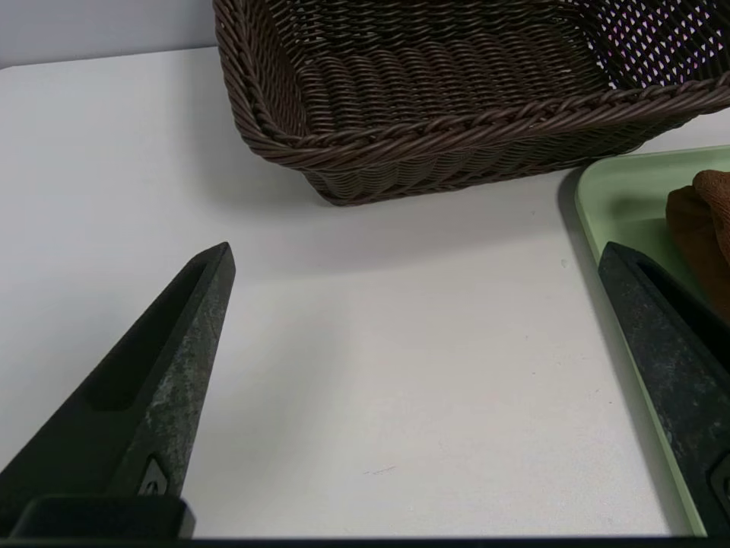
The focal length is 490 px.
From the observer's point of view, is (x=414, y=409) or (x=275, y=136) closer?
(x=275, y=136)

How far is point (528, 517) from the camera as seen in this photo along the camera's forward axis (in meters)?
0.250

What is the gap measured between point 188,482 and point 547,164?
291 mm

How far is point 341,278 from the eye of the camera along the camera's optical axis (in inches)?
12.18

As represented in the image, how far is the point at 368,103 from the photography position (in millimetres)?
354

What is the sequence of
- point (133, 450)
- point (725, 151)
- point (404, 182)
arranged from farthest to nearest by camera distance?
1. point (725, 151)
2. point (404, 182)
3. point (133, 450)

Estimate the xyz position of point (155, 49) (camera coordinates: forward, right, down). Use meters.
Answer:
(0.400, -0.171, -0.183)

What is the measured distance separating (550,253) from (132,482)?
11.49 inches

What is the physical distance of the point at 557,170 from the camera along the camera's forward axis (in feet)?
1.121

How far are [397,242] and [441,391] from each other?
0.099 meters

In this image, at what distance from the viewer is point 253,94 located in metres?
0.242

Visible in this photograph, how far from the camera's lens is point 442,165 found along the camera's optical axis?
285 millimetres

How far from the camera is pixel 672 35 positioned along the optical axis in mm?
312

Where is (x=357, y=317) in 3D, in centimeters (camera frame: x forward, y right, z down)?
(29.8, -0.4, 2.6)

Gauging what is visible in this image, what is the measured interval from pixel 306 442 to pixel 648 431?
0.618 feet

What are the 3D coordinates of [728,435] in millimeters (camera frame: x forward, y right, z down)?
(75, 57, 25)

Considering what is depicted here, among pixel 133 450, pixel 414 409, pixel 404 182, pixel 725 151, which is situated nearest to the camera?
pixel 133 450

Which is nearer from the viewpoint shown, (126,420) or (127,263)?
(126,420)

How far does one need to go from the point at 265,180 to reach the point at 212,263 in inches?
9.63

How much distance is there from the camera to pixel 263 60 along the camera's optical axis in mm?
287

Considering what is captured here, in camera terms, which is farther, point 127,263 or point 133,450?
point 127,263

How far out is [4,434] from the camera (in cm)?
27.3

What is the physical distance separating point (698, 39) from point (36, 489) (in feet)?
1.252
